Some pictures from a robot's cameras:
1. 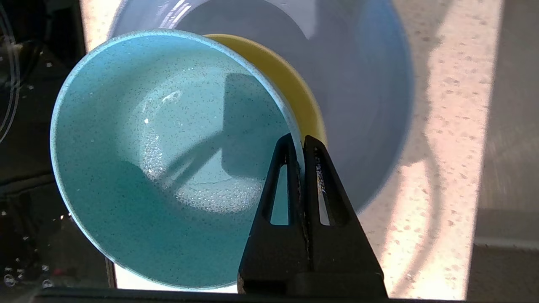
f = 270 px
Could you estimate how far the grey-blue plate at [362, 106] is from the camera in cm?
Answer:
17.5
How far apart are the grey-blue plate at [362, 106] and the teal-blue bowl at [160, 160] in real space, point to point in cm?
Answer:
13.1
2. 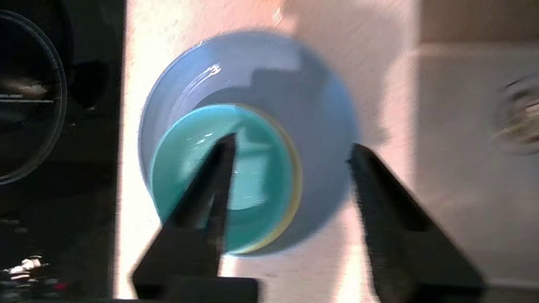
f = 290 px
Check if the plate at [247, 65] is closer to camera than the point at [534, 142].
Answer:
Yep
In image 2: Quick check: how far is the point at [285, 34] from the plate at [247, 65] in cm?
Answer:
4.5
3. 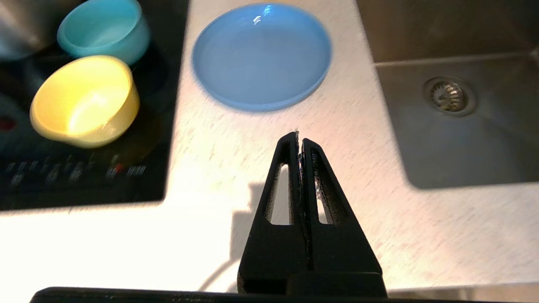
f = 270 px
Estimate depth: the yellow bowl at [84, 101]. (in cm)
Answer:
38.2
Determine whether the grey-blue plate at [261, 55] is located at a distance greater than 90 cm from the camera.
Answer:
Nope
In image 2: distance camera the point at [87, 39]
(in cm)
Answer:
29.0
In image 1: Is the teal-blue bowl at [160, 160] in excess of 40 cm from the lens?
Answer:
Nope
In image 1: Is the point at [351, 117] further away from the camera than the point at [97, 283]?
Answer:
Nope
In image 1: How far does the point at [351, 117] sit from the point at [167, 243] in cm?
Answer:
13.4
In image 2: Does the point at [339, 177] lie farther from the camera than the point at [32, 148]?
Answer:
Nope
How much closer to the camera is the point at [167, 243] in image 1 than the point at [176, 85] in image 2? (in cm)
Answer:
12.3
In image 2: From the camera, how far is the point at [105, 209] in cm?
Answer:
28.8
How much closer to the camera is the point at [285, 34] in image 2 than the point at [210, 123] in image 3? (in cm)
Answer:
10.0
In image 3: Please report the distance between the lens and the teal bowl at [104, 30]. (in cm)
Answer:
43.3
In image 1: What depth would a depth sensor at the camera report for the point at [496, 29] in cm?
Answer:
16.5
